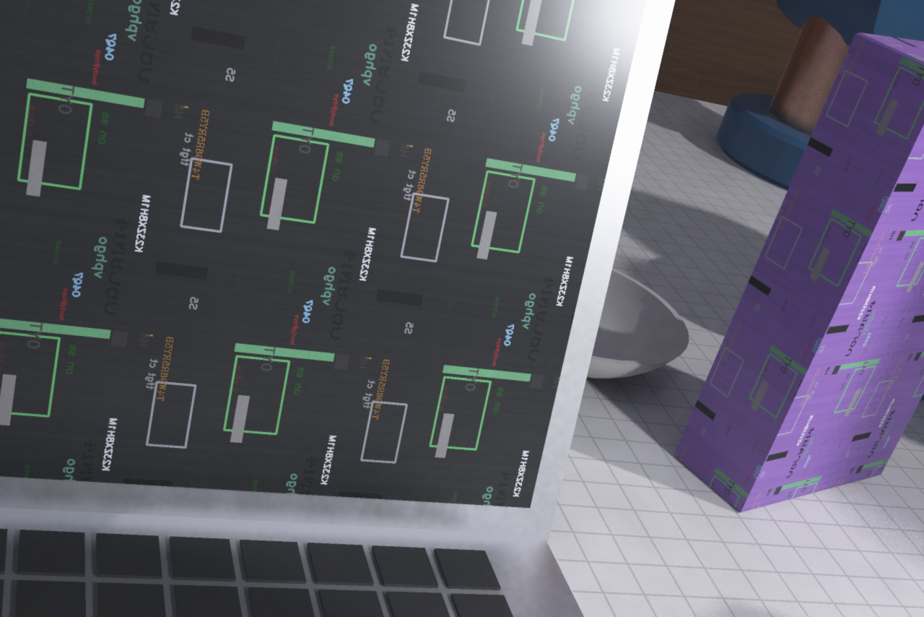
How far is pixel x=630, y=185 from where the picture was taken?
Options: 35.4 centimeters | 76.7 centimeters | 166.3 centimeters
35.4 centimeters
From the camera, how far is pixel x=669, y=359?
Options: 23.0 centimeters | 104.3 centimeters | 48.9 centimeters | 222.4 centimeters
48.9 centimeters
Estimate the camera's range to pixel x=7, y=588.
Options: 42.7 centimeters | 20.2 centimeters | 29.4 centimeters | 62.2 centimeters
29.4 centimeters
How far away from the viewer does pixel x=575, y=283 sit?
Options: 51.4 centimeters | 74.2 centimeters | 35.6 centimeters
35.6 centimeters
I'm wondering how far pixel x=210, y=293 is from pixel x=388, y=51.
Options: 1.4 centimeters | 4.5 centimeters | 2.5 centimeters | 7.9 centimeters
7.9 centimeters
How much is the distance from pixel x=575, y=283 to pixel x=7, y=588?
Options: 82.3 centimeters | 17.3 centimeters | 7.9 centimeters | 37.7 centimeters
17.3 centimeters
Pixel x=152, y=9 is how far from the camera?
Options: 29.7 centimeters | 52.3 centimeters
29.7 centimeters
